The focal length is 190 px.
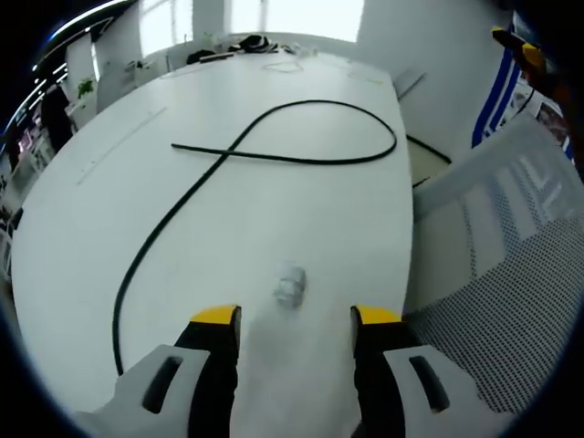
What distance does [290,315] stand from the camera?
0.520 ft

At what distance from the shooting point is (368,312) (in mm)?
91

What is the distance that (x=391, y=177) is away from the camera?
27.8 cm

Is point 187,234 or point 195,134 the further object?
point 195,134

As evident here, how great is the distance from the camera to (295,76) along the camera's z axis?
0.556 metres

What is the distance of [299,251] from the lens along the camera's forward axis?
195mm

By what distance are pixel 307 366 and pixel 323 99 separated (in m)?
0.540

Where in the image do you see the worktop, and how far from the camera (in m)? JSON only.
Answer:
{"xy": [275, 224], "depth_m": 0.209}

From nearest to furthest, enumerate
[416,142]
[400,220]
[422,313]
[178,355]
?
[178,355] → [422,313] → [400,220] → [416,142]

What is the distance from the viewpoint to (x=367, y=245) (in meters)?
0.206

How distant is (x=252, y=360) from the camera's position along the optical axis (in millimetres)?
131

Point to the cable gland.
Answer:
(290, 286)

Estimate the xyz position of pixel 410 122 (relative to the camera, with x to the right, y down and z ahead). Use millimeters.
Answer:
(1369, -1139, 1766)

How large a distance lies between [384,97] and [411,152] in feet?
5.074

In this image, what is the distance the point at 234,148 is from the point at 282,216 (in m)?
0.146

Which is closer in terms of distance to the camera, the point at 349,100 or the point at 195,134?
the point at 195,134

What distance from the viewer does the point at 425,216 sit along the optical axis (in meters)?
0.226

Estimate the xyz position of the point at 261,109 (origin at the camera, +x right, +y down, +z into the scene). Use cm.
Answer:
(-7.0, -23.7, 36.3)

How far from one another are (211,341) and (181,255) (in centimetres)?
13.6
